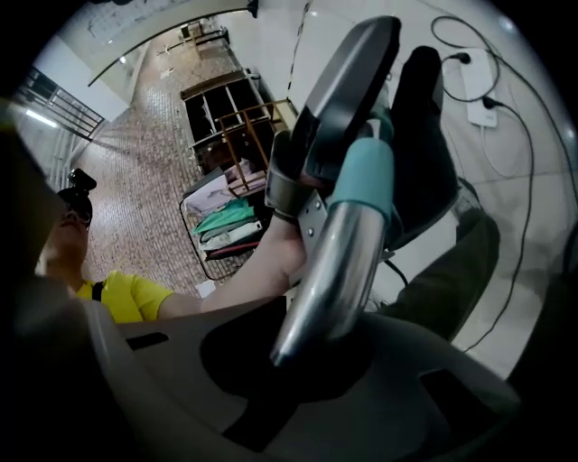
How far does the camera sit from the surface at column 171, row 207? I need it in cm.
152.6

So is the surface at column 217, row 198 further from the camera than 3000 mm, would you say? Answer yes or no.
no

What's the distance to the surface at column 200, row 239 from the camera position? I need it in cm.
123.2

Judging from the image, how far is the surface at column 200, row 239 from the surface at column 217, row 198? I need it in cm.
48.9

